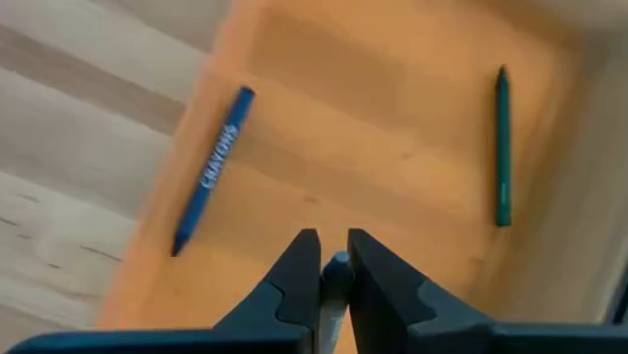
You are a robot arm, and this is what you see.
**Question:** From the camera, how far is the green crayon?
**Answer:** The green crayon appears at a camera distance of 22.8 centimetres.

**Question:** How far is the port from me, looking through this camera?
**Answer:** The camera can't see the port from here.

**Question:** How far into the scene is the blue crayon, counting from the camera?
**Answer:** The depth at the blue crayon is 18.8 centimetres.

